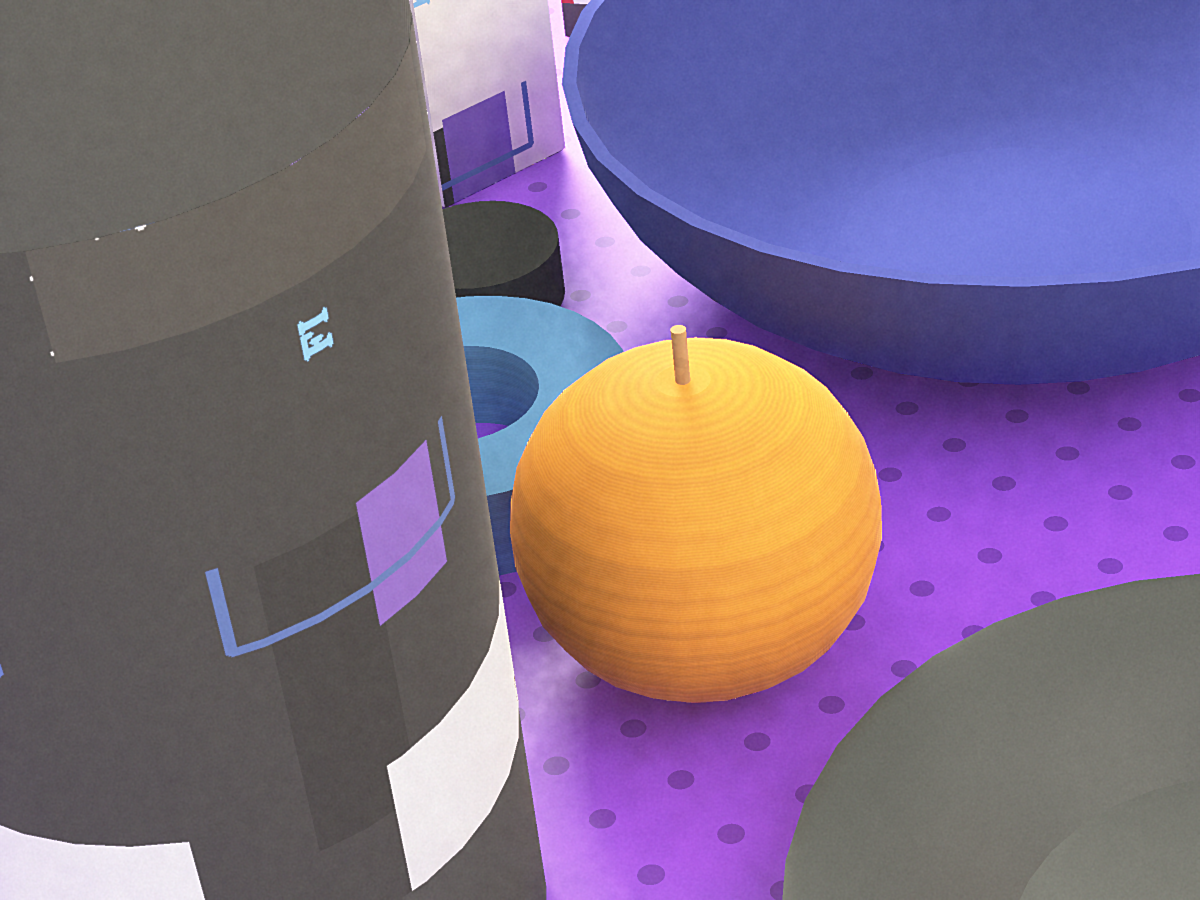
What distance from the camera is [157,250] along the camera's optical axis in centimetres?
26.8

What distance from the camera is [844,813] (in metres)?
0.38

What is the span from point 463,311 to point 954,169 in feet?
0.41

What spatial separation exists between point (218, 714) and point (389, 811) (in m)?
0.03

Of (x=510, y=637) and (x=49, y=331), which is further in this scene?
(x=510, y=637)

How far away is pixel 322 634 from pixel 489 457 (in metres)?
0.15

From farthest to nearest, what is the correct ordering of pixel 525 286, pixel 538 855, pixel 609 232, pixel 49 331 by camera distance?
1. pixel 609 232
2. pixel 525 286
3. pixel 538 855
4. pixel 49 331

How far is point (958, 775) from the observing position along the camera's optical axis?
1.267ft

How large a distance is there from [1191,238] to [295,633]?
0.910 ft

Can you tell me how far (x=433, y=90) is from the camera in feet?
1.79

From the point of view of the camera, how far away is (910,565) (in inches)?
17.62

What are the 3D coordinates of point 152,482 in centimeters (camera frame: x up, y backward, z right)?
(-0.4, -28.4, -5.2)

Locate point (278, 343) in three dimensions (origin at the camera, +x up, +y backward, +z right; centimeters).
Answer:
(1.2, -28.2, -3.7)

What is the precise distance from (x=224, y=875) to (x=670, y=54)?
0.28m

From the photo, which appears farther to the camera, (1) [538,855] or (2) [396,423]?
(1) [538,855]

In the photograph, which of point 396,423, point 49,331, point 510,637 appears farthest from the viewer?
point 510,637

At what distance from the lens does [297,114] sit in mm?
271

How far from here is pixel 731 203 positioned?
53.4cm

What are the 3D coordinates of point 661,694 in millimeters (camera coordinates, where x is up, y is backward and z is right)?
(-41, -407, 10)

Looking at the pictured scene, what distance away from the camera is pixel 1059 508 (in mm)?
457

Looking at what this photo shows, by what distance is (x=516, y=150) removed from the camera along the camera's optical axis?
0.57 meters

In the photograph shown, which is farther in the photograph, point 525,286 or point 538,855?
point 525,286

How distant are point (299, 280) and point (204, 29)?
0.113 ft
